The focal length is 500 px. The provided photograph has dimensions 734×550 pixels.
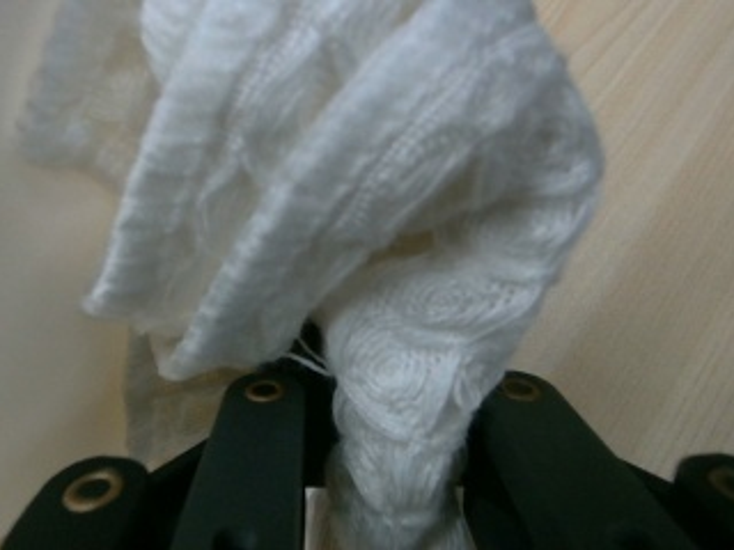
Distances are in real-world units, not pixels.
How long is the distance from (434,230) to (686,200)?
140 millimetres

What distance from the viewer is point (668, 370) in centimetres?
14.9

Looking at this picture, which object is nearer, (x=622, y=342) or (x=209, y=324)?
(x=209, y=324)

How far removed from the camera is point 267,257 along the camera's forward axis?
0.064 meters

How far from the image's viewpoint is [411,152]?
58mm

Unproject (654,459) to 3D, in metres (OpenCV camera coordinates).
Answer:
(0.076, 0.049, 0.140)

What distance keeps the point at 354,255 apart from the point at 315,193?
0.038ft

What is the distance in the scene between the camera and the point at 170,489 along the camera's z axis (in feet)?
0.209

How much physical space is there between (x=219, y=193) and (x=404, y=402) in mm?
38

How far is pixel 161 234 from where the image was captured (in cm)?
6.8

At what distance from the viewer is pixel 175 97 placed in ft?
0.195

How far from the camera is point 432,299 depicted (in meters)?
0.068

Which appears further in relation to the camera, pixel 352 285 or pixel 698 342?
pixel 698 342

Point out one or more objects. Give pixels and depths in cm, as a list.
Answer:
- bunched white cloth [352,195]: 6.0 cm

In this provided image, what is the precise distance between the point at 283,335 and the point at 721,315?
0.456ft

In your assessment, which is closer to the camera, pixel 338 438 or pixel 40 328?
pixel 338 438

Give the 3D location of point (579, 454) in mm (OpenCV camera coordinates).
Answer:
(26, 22, 63)

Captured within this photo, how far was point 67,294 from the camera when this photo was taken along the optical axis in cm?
19.0
